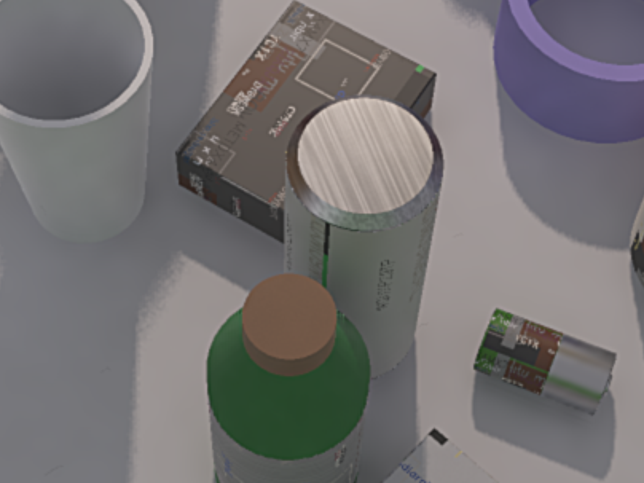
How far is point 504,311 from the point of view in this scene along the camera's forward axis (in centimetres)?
65.5

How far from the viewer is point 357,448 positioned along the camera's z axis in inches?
23.45

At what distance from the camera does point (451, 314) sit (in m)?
0.677

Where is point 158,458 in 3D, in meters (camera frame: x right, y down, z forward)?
(-0.063, 0.084, 0.645)

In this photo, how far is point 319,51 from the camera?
702 millimetres

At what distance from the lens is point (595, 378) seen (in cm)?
63.8

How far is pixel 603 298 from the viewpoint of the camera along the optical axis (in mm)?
682

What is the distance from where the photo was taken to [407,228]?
554 millimetres

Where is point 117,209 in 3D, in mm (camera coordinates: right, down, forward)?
(-83, -13, 669)

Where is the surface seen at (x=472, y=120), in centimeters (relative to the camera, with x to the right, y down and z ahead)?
(6.5, -5.2, 72.1)

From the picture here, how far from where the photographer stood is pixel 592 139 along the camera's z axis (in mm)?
715

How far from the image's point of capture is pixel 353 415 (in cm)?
55.4
